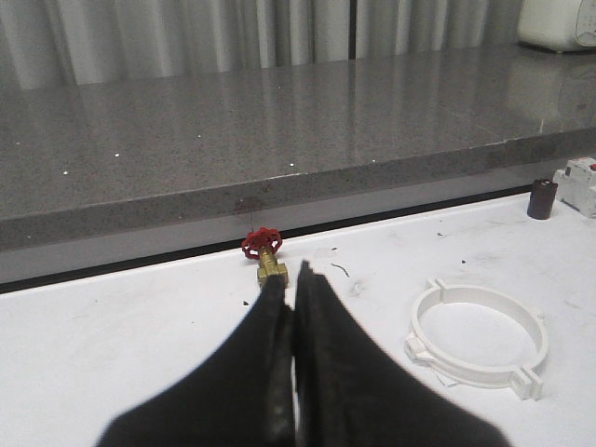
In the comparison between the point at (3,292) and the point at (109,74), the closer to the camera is the point at (3,292).
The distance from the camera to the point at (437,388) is 41 centimetres.
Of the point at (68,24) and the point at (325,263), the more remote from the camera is the point at (68,24).
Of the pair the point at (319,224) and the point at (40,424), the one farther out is the point at (319,224).
